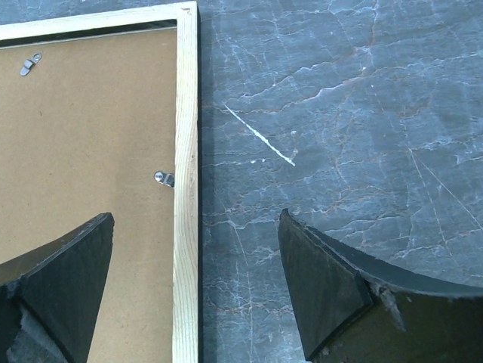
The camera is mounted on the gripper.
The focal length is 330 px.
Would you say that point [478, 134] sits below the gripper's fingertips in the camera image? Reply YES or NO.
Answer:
NO.
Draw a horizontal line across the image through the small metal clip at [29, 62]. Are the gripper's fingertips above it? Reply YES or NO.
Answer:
NO.
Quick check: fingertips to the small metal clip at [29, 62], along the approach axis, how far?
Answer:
16.7 cm.
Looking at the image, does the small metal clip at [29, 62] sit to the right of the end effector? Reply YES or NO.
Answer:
NO.
